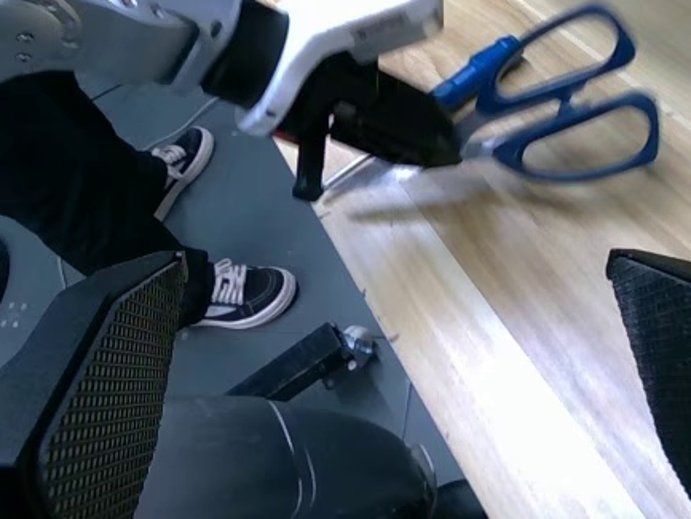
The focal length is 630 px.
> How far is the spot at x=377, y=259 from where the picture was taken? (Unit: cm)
35.3
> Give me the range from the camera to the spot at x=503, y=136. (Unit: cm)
34.4
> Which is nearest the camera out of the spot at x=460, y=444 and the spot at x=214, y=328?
spot at x=460, y=444
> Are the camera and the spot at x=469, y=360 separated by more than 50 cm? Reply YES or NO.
NO
